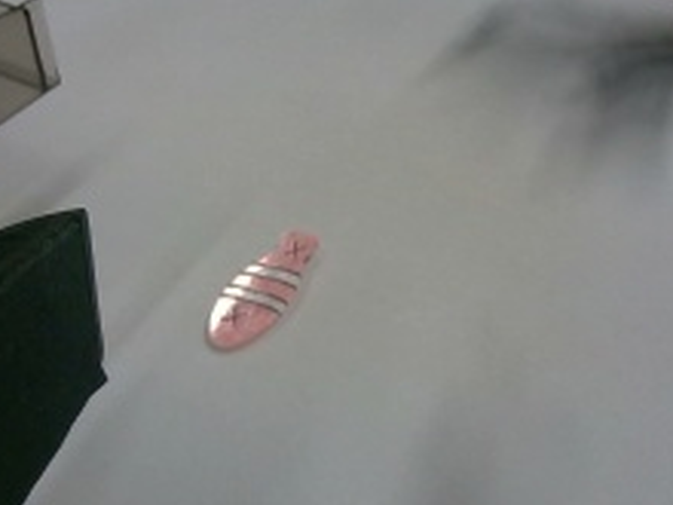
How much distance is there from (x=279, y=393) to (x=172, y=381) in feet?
0.12

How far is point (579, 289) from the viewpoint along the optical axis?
10.07 inches

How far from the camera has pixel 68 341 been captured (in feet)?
0.26

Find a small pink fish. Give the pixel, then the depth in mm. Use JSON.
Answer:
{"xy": [261, 289], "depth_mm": 250}

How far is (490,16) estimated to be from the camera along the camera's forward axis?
411 mm

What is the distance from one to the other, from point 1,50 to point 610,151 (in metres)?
0.27

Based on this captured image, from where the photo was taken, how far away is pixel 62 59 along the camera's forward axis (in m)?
0.35

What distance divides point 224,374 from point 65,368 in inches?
5.79

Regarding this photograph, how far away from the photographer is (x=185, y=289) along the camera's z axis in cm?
24.9

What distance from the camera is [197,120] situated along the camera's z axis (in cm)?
32.2

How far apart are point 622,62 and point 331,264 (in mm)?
238

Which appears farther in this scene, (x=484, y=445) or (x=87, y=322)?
(x=484, y=445)

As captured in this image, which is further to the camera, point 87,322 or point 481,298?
point 481,298

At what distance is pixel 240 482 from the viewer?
0.20 metres

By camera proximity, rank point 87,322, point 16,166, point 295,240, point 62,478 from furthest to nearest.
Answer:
1. point 16,166
2. point 295,240
3. point 62,478
4. point 87,322

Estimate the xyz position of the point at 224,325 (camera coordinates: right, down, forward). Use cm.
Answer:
(-3.9, 2.6, 23.8)

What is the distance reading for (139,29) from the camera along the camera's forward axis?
381 millimetres

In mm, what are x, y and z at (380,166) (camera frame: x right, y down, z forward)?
(21, -40, 303)
